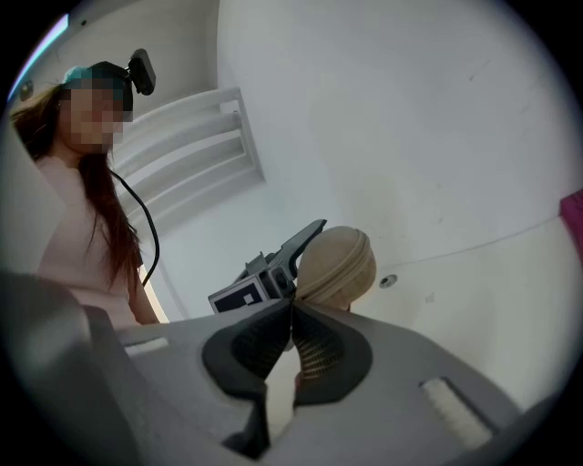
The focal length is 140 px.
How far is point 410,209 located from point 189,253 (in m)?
1.19

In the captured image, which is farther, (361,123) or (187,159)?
(187,159)

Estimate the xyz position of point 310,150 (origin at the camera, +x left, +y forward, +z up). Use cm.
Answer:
(-7.9, 52.8, 34.2)

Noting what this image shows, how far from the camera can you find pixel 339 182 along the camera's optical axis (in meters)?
0.49

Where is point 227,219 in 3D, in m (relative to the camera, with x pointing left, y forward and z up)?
(0.464, 0.942, 0.088)

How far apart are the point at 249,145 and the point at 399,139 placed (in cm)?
103.8

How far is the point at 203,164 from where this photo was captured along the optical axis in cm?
100.2

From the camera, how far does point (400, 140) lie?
25.4 cm

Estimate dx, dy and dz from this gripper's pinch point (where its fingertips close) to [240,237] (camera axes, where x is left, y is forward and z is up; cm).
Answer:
(34.7, 82.5, 1.6)

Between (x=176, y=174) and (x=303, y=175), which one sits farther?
(x=176, y=174)

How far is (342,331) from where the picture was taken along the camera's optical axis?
0.197 feet

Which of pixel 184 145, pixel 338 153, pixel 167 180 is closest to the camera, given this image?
pixel 338 153

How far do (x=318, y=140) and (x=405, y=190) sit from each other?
1.165 feet

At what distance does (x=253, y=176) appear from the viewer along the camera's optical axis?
42.20 inches

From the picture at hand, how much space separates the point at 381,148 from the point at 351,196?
199mm

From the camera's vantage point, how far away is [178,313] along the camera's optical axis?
2.358 feet

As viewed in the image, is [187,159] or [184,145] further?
[187,159]

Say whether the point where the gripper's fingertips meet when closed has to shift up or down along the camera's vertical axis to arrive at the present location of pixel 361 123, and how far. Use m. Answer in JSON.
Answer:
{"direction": "up", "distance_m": 0.365}

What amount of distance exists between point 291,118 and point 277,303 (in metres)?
0.68

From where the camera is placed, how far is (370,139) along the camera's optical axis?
317 millimetres

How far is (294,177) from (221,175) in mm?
695

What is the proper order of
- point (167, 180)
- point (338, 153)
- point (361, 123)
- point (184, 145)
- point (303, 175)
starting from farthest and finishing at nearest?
point (167, 180), point (184, 145), point (303, 175), point (338, 153), point (361, 123)

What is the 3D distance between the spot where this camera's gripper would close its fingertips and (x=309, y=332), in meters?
0.04

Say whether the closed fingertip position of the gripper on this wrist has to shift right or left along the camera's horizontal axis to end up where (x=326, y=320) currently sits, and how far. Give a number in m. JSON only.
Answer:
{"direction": "right", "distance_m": 0.028}

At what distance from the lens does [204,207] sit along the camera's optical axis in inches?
36.63

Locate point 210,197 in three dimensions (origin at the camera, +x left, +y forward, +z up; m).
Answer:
(0.621, 0.958, 0.262)

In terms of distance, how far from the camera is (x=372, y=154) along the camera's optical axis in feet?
1.11
